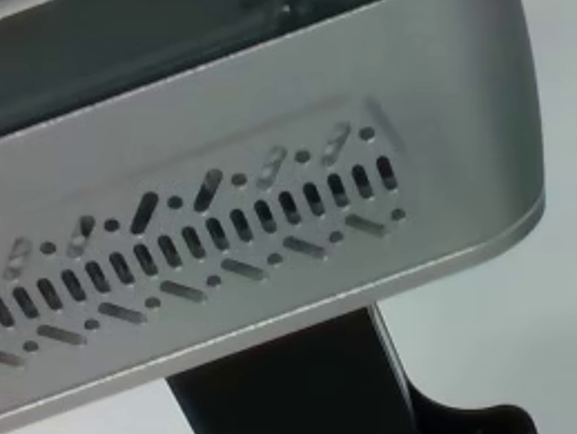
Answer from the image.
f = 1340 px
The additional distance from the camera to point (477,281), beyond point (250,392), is 223 mm.
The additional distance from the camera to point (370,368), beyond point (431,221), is 53 mm.
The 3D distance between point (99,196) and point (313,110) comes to 30 mm.
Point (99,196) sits 178 mm from the camera.
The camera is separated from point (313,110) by 173 mm.
